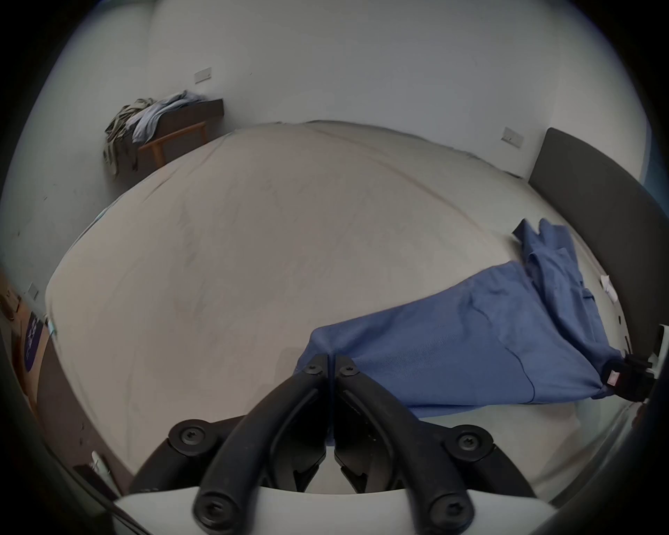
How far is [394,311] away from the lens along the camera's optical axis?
188 mm

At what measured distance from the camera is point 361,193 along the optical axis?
0.353m

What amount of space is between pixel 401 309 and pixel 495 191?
0.662m

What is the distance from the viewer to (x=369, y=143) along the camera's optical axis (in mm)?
663

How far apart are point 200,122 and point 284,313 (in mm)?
1286

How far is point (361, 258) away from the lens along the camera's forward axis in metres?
0.239

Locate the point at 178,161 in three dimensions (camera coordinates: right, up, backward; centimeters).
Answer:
(-61.8, 42.7, -54.8)

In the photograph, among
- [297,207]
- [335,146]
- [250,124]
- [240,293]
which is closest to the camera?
[240,293]

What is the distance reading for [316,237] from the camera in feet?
0.857

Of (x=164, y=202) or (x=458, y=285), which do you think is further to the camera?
(x=164, y=202)

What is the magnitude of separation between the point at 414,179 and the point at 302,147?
37.2 centimetres

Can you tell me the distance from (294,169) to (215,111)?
121.9 cm

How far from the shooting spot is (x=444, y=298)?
19.9cm

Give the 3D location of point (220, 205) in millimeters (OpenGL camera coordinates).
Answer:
(-207, 114, -310)

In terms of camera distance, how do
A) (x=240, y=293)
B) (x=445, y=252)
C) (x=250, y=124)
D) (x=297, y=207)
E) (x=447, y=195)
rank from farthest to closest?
(x=250, y=124), (x=447, y=195), (x=297, y=207), (x=445, y=252), (x=240, y=293)

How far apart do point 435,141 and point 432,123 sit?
121 millimetres

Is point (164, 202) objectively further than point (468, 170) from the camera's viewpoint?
No

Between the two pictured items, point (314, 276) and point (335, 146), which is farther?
point (335, 146)

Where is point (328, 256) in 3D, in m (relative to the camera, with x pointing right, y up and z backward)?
(-0.008, 0.015, -0.239)

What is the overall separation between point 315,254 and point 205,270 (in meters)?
0.141

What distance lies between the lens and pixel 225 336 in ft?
0.537

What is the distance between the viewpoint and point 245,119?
104.8 cm

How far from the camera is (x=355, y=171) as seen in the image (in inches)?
16.95
